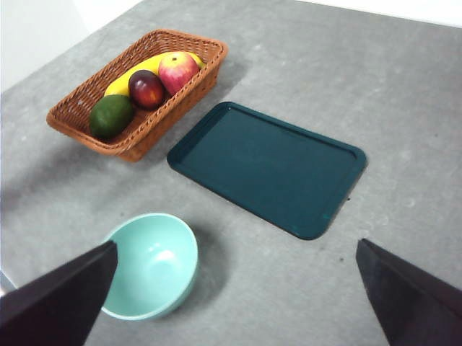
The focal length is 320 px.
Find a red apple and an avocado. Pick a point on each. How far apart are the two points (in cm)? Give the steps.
Red apple: pixel (178, 71), depth ~ 52.4 cm
Avocado: pixel (110, 116), depth ~ 51.6 cm
Gap in the image plane ~ 12.9 cm
Depth gap = 52.4 - 51.6 = 0.8 cm
Total distance = sqrt(gap in the image plane**2 + depth gap**2) = sqrt(12.9**2 + 0.8**2) = 12.9 cm
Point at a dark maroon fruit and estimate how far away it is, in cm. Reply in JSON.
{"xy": [146, 88], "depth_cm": 53.3}
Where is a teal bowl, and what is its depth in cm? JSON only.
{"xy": [152, 266], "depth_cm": 40.1}
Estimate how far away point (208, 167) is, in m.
0.489
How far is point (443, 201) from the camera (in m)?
0.403
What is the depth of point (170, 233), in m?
0.399
